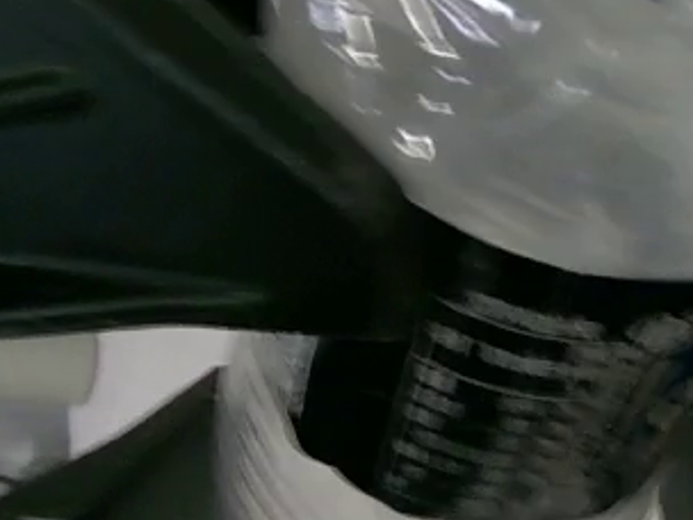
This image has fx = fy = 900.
Depth-wise, point (194, 26) or point (174, 441): which comes first? Tell me briefly.
=> That's point (194, 26).
I need the actual distance from point (194, 26) to point (165, 208), not the on-screen one. Tell me briefly.
=> Roughly 1.8 centimetres.
I need the actual distance from point (67, 366) to point (352, 99), not the on-screen one. Tell me briefly.
=> approx 88.0 centimetres
Compute the depth of point (352, 99) in camera coordinates. Tell me briefly.
=> Its depth is about 7.8 centimetres.
How far from the camera would you say point (67, 486) is? Tell me briefly.
=> I'd say 10.0 centimetres.
Quick one: depth of point (128, 122)? Tell me briefly.
=> Somewhere near 8.8 centimetres.
Given 20 centimetres, is point (165, 208) nearer the camera than that? (Y/N)
=> Y
What is the distance between the camera and point (67, 366)? Tell me briefly.
=> Maybe 90.8 centimetres.
